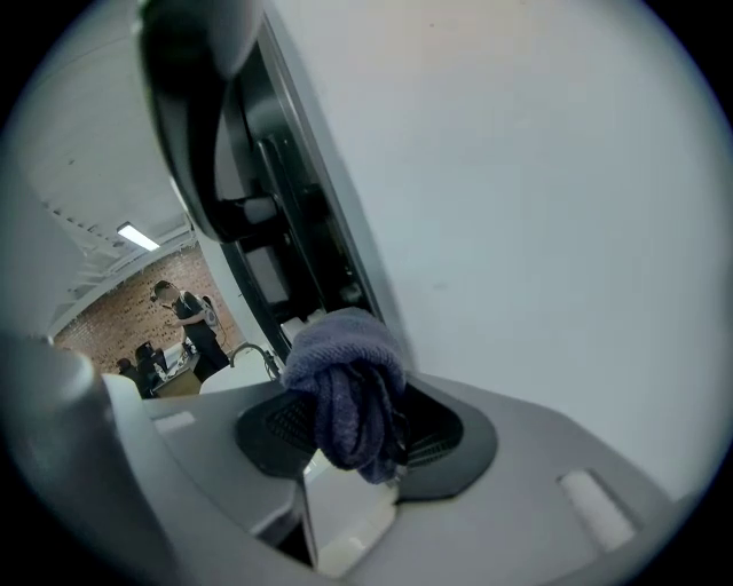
The real-world distance between the point at [452, 370] and the cloth at pixel [345, 395] is approximately 6 cm.
The cloth at pixel [345, 395] lies at roughly 8 cm from the camera.
Measured from the camera, the point at [446, 242] is 7 cm away.
From where the picture was taken, the point at [372, 205] is about 8 cm away.
The point at [212, 335] appears at a camera distance of 159 cm.
